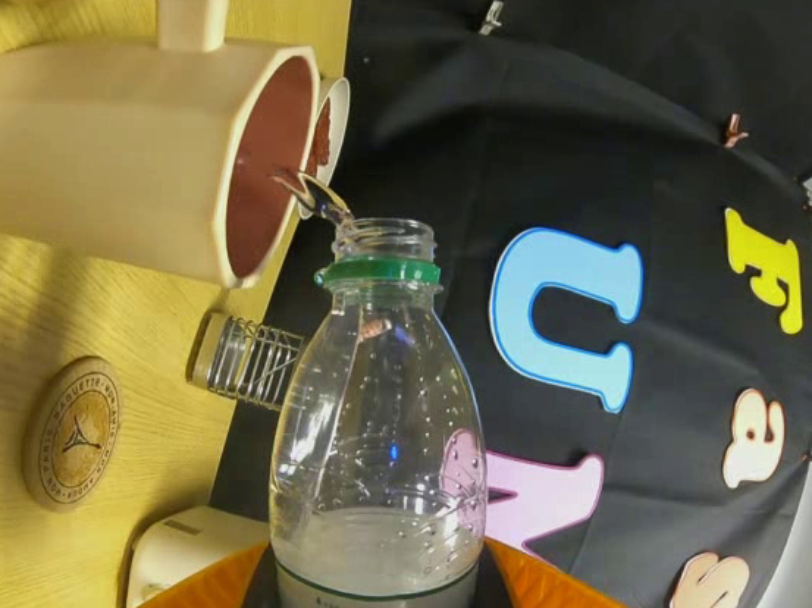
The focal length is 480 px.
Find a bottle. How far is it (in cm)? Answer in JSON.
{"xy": [378, 461], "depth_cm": 10.6}
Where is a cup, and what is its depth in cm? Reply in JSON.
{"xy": [124, 141], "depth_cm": 9.1}
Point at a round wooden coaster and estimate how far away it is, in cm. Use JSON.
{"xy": [71, 435], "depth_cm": 21.2}
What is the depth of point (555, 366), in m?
0.76
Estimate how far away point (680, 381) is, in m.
0.80
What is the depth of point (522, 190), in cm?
82.5
